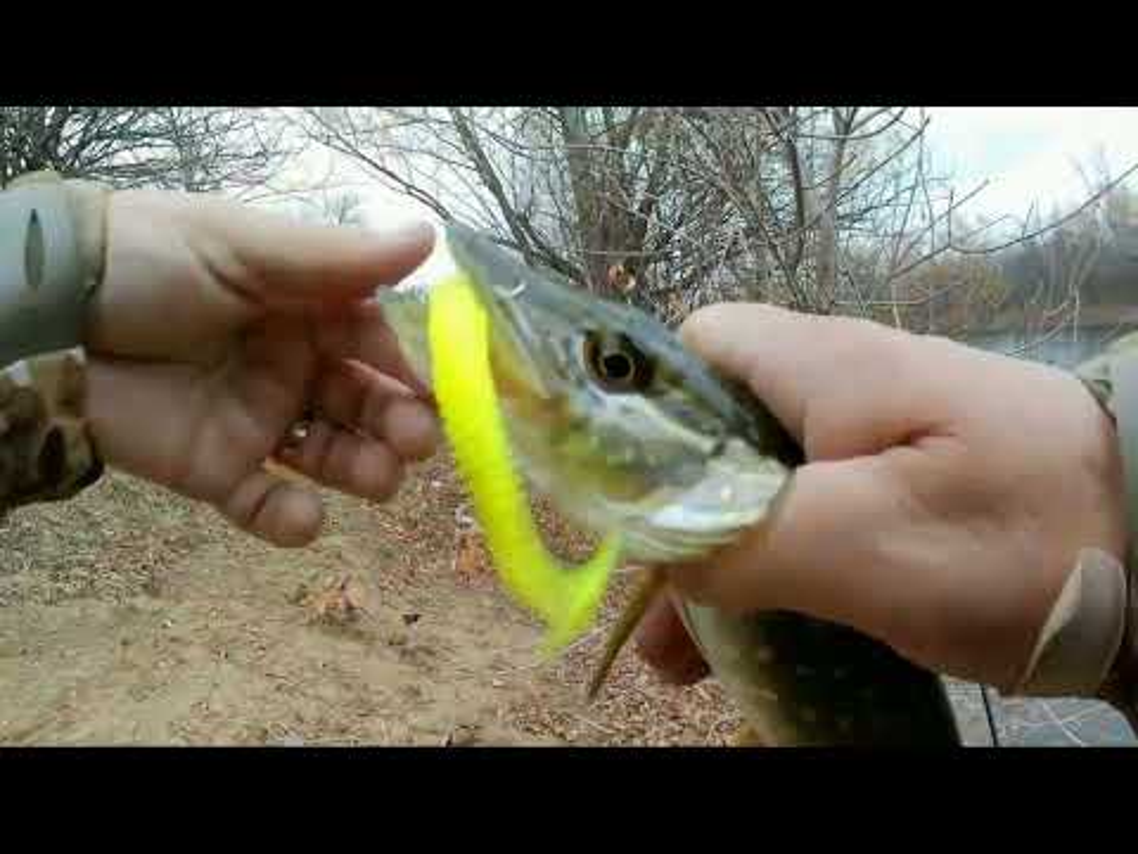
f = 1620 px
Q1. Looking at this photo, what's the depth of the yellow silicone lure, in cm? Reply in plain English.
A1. It's roughly 35.9 cm from the lens.

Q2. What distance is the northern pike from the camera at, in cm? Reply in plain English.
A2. Roughly 37.6 cm from the viewpoint.

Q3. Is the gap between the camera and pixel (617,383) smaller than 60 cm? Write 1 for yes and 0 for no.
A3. 1

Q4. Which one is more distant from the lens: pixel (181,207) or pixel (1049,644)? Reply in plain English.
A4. Pixel (181,207), it's more distant.

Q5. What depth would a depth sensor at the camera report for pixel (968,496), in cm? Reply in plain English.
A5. Roughly 36.5 cm.

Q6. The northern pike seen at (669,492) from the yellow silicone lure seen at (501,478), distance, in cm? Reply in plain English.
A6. Best guess: 4.2 cm.

